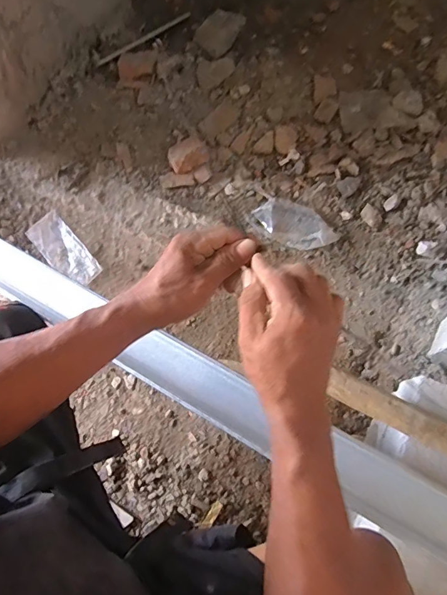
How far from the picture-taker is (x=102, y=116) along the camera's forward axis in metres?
0.994

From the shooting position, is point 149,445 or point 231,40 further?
point 231,40

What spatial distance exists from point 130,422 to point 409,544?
0.479 meters

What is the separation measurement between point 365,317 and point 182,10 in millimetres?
957

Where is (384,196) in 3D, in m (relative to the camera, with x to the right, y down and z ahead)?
(0.348, -0.218, 0.914)

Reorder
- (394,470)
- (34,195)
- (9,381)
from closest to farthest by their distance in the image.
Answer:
(9,381) → (394,470) → (34,195)

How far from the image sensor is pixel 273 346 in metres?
0.307

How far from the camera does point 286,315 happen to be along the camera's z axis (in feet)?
1.002

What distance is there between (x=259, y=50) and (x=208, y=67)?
5.55 inches

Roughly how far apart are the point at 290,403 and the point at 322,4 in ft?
3.950

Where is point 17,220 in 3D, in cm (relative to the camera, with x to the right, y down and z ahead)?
(-45.6, -17.0, 90.9)

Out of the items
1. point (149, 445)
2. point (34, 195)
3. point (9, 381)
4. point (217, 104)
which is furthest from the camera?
point (217, 104)

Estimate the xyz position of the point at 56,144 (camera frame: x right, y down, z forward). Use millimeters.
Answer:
(-384, -351, 944)

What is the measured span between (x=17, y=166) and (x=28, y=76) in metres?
0.197

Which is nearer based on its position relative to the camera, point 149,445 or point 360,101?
point 149,445

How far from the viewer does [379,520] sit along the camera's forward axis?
50.4 centimetres

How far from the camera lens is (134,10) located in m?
1.098

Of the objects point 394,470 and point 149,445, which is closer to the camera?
point 394,470

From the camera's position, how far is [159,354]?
0.599 metres

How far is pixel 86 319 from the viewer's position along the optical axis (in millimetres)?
352

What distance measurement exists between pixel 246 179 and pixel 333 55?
42.6 centimetres

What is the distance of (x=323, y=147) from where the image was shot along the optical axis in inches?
37.97

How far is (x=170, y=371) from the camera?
0.587 meters
